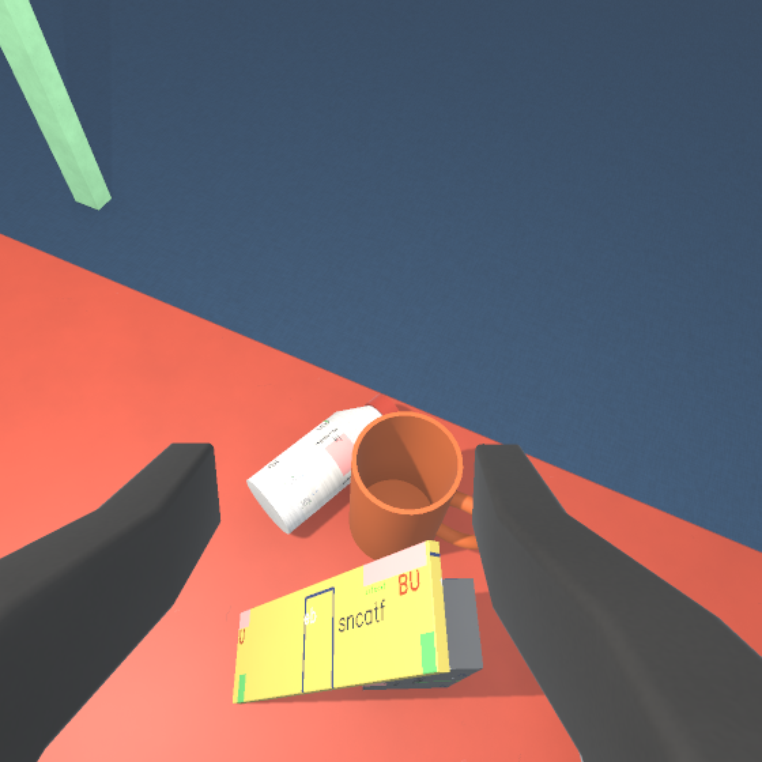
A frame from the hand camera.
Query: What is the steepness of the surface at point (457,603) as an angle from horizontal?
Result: 0°
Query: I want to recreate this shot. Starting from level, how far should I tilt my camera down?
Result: 58°
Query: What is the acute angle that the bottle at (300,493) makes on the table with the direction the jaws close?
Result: 44°
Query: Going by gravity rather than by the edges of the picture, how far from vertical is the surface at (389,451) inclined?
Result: 0°
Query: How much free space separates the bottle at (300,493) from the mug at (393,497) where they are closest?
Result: 4 mm
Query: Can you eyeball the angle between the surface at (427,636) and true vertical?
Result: 35°
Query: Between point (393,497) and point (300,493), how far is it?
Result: 80 mm
